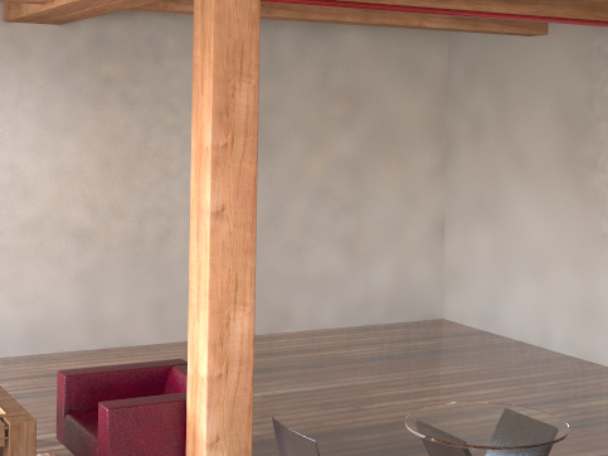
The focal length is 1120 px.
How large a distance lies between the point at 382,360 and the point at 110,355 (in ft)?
8.33

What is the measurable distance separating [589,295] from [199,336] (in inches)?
209

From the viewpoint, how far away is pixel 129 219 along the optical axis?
10.9m

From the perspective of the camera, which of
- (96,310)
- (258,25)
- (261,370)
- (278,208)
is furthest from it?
(278,208)

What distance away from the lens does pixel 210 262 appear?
628cm

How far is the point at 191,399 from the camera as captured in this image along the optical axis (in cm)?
654

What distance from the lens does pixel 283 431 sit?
4.75m

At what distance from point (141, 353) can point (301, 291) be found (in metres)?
1.95

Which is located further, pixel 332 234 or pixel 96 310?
pixel 332 234

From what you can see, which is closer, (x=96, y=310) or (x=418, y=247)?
(x=96, y=310)

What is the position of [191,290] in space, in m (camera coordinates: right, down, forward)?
(-0.64, 0.35, 6.51)

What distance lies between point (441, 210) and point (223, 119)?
6.71 m

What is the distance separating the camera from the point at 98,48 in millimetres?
10623

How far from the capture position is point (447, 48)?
1246 centimetres

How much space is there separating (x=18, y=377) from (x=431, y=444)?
5609 mm

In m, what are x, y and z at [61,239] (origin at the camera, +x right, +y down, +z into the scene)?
(-2.29, 0.10, 10.66)

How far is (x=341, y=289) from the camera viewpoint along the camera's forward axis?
12.1 metres

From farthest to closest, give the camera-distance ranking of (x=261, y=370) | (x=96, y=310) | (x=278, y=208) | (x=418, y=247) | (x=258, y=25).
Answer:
(x=418, y=247) > (x=278, y=208) > (x=96, y=310) > (x=261, y=370) > (x=258, y=25)

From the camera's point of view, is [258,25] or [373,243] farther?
[373,243]

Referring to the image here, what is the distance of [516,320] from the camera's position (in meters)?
11.6

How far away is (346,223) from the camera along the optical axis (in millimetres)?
12069

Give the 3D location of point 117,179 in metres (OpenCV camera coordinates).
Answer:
(-1.80, -0.47, 10.84)

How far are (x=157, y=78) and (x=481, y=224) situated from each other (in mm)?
3817
